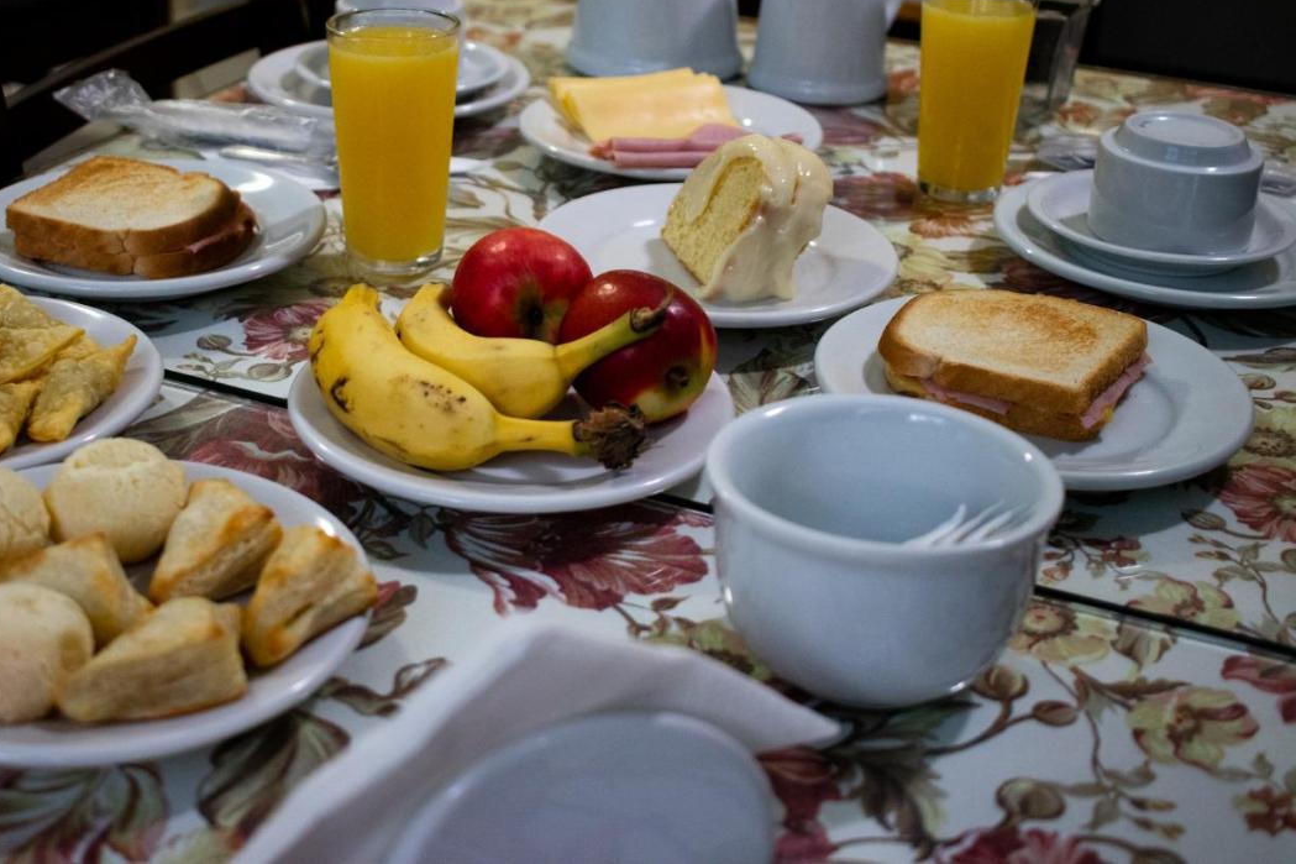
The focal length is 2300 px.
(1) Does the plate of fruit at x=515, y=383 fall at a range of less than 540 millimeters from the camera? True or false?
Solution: false
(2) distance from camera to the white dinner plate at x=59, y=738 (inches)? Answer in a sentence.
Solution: The distance from the camera to the white dinner plate at x=59, y=738 is 31.0 inches.
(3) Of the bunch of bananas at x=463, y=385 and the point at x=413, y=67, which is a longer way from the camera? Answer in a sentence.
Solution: For the bunch of bananas at x=463, y=385 versus the point at x=413, y=67, the deeper object is the point at x=413, y=67.
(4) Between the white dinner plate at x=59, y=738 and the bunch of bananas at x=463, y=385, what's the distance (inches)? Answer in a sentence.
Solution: The straight-line distance between the white dinner plate at x=59, y=738 and the bunch of bananas at x=463, y=385 is 10.4 inches.
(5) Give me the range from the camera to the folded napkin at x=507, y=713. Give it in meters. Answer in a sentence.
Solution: The range from the camera to the folded napkin at x=507, y=713 is 0.736 meters.
